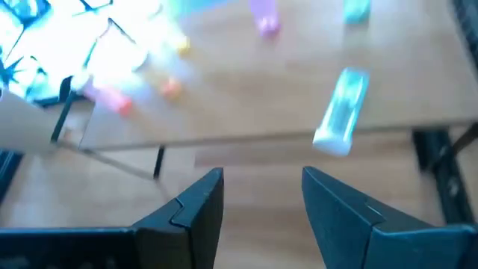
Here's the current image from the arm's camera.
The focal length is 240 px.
Query: If the pink bottle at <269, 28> stays put, does the white cap at <331, 143> need a nudge closer to the camera or farther from the camera to meet it?
Result: farther
Query: Looking at the frame, which way is the white cap at <331, 143> from the pink bottle, up or down?
Result: down
Query: which way should the white cap at <331, 143> move sideways to be horizontally centered in the image? one word please.
Result: left
